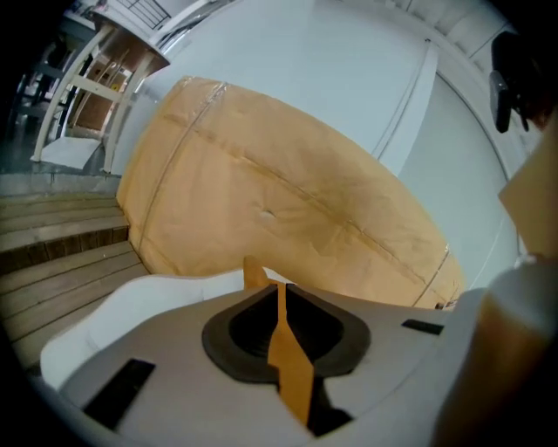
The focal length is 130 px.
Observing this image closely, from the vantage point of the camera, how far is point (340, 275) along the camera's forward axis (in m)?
0.401

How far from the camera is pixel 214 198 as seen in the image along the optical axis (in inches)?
16.63

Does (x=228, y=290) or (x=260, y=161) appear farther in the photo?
(x=260, y=161)

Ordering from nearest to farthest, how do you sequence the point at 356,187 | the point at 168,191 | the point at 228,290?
the point at 228,290 < the point at 356,187 < the point at 168,191

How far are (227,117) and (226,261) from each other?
52.5 centimetres

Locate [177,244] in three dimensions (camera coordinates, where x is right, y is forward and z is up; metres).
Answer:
(-0.423, 0.455, -0.094)

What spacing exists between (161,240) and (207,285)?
1.385 feet

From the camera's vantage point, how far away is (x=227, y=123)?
0.389 metres

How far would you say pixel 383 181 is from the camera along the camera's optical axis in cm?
34.5

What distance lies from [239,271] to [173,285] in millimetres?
147

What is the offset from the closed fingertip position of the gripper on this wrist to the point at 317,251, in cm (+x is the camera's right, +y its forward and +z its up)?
(11.0, 29.3, -4.4)

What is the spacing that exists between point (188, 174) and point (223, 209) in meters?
0.204

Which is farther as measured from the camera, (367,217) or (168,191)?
(168,191)

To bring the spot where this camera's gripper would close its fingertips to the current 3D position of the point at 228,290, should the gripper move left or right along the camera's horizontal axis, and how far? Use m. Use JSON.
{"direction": "left", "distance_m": 0.122}

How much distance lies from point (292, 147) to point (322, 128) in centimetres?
11.5

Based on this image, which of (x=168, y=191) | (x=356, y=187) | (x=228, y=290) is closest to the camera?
(x=228, y=290)

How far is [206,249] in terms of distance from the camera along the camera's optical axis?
1.461 feet

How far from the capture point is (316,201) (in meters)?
0.385

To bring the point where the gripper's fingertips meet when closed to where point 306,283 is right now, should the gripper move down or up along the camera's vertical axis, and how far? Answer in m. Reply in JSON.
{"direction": "down", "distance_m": 0.156}

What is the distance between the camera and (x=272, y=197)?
15.83 inches

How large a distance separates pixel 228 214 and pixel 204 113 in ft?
1.388

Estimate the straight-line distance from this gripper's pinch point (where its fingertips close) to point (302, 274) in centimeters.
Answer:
33.6

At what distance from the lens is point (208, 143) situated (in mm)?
403

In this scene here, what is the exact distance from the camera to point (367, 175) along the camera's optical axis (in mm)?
351

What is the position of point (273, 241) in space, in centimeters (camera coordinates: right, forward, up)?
(-2.4, 41.8, -6.5)

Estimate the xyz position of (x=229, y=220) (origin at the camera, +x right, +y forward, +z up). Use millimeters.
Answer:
(-171, 426, 2)

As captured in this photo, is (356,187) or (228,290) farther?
(356,187)
